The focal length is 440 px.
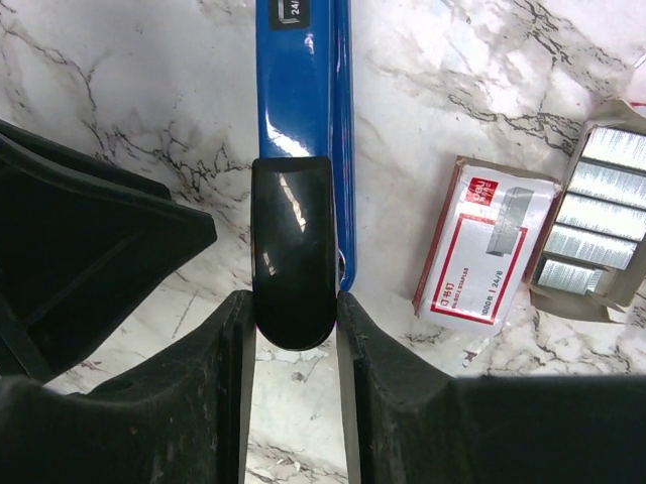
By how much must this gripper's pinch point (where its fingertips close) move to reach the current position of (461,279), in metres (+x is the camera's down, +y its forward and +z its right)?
(-0.004, 0.031, 0.066)

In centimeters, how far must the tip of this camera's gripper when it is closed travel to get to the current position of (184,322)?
9.6

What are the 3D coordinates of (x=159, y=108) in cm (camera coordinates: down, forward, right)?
(-5.8, 18.9, -7.1)

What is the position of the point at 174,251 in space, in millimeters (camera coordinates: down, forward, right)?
(4, 163, -56)

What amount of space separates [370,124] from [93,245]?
4.50 inches

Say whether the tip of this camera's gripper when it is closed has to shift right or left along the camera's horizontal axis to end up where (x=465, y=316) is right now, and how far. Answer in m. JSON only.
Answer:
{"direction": "right", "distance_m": 0.069}

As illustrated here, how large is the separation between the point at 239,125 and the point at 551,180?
0.127 metres

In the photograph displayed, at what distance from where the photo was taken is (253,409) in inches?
9.10

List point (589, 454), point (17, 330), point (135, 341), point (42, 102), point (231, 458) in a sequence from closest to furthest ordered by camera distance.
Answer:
point (589, 454) → point (231, 458) → point (17, 330) → point (42, 102) → point (135, 341)

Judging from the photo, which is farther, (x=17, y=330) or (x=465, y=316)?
(x=465, y=316)

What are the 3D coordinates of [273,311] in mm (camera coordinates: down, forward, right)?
(21, 135, -16)

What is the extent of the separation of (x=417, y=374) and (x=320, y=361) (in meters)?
0.146

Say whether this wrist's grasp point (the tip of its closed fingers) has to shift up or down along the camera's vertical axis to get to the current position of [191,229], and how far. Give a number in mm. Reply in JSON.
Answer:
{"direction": "up", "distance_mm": 24}

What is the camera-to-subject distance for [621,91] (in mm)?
168

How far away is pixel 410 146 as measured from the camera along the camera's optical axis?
182 millimetres

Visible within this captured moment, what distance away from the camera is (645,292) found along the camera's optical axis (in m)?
0.190

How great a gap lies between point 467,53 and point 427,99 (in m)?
0.022

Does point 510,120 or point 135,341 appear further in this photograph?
point 135,341

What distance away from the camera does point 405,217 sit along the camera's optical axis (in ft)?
0.628

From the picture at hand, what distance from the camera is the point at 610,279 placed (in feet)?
0.602

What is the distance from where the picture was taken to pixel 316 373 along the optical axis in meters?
0.220

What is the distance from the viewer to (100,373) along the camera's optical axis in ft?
0.773

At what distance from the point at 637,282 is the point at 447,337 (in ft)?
0.259

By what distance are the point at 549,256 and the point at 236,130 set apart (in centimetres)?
14.2

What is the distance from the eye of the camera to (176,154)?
0.194 metres

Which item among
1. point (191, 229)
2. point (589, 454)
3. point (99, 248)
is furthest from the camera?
point (191, 229)

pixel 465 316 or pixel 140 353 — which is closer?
pixel 465 316
